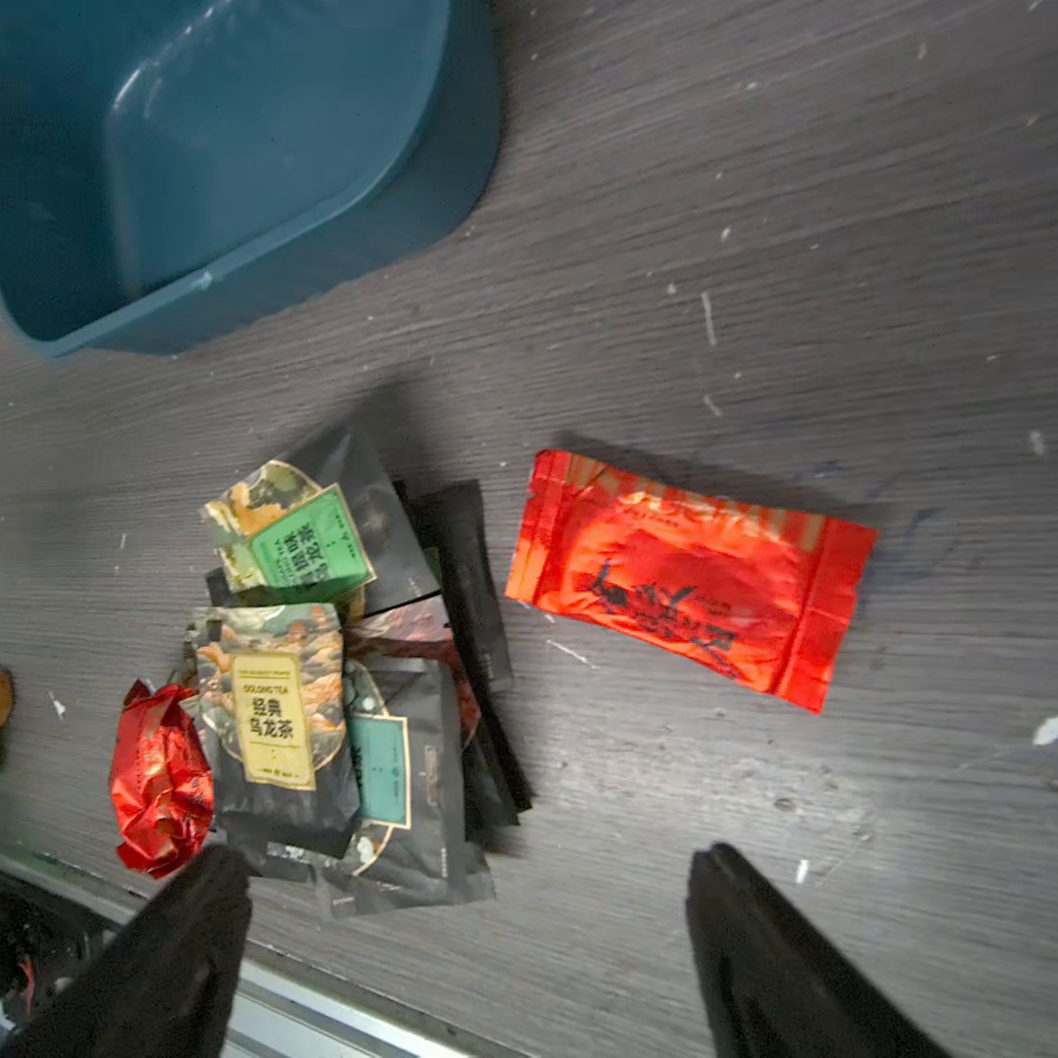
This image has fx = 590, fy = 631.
the puffier red sachet at 729,582 - width: 0.048 m.
the puffier red sachet at 729,582 long side: 0.106 m.
